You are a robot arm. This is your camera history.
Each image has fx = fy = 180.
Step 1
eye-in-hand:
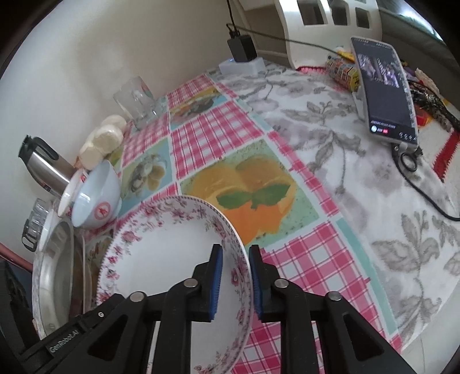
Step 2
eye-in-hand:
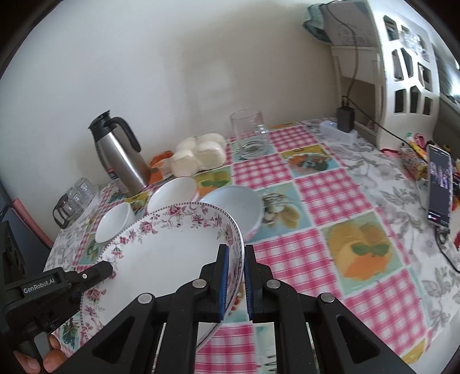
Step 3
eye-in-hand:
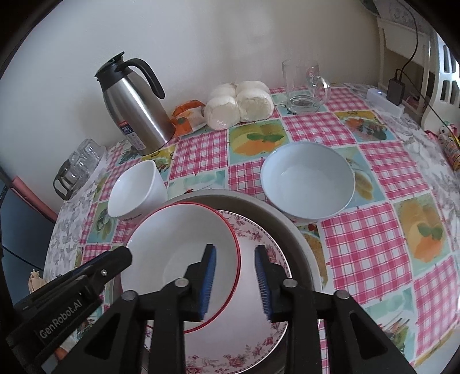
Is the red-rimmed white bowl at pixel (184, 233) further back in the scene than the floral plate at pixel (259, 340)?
yep

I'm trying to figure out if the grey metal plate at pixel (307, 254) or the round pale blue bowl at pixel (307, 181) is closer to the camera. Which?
the grey metal plate

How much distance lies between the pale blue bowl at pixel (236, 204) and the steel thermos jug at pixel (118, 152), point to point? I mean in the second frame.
0.388m

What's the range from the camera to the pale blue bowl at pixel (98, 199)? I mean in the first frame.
0.175m

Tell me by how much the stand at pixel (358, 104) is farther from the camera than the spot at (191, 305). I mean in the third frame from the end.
0.115m

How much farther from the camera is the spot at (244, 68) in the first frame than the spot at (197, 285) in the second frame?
0.240m

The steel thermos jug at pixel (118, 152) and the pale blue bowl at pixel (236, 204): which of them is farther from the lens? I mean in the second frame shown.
the steel thermos jug

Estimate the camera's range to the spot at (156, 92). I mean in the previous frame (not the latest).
0.477m

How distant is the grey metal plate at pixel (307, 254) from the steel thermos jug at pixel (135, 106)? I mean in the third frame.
0.430m

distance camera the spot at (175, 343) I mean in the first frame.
0.042m

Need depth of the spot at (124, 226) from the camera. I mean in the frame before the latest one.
0.304m

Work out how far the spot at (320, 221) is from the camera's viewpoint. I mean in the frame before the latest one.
0.267m

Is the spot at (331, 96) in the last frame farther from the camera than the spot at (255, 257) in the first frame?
yep

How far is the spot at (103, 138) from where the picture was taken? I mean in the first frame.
0.326m

